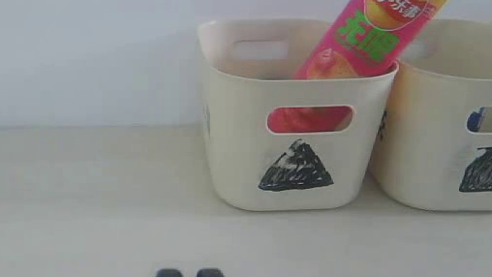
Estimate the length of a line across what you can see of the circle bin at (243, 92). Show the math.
Actual size: about 16.7 cm
Edges: (205, 117), (382, 111)
Size in the image = sqrt((382 - 205)^2 + (117 - 111)^2) = 177 px
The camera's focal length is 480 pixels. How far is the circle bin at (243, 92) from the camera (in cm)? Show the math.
Depth = focal length * actual size / size in the image = 480 * 16.7 / 177 = 45.3 cm
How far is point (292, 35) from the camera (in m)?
0.623
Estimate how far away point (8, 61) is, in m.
0.622
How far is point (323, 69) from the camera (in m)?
0.453
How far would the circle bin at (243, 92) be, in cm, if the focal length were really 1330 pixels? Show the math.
Depth = focal length * actual size / size in the image = 1330 * 16.7 / 177 = 125.5 cm
